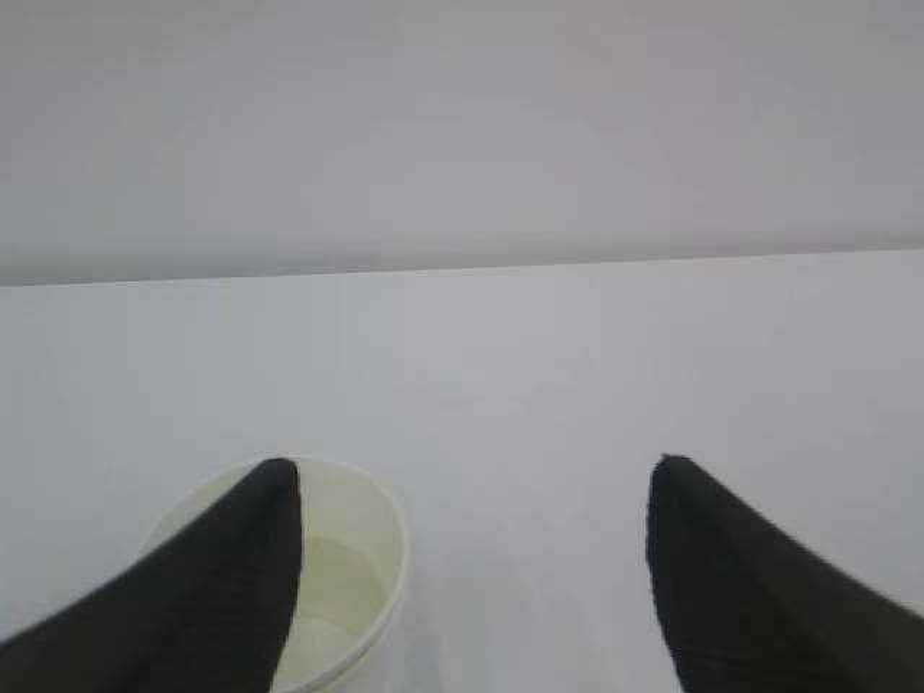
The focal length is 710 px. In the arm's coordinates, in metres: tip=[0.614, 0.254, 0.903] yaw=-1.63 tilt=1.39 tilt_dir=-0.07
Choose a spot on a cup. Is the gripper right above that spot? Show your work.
Cup: pixel (348, 571)
Where the gripper would land: below the picture
Offset right in the picture: about -0.029 m
Offset up in the picture: about 0.061 m
Picture right, in the arm's axes = (cos(yaw), sin(yaw)) = (cos(-1.63), sin(-1.63)) = (-0.059, -0.998)
Picture up, in the arm's axes = (-sin(yaw), cos(yaw)) = (0.998, -0.059)
Move = offset right * picture right + offset up * picture up = -0.029 * (-0.059, -0.998) + 0.061 * (0.998, -0.059) = (0.063, 0.025) m
Target = tip + move = (0.614, 0.254) + (0.063, 0.025) = (0.677, 0.279) m
Length of the move = sqrt(0.063^2 + 0.025^2) = 0.068 m
Lined up (within 0.02 m)? 0.068 >= 0.02, so no
